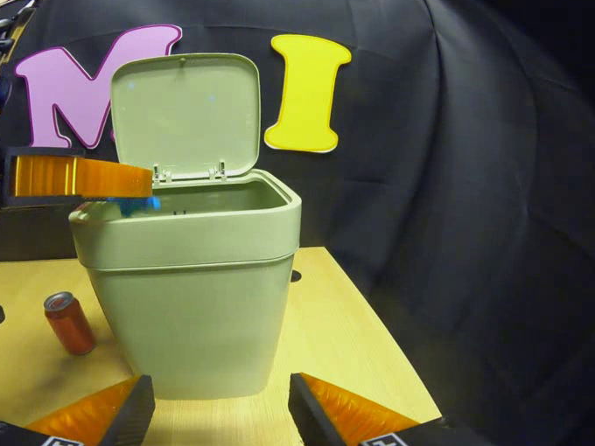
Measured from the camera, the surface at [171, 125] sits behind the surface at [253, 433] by 3 inches.
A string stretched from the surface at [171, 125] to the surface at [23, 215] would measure 21 inches.
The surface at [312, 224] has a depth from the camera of 28 inches.
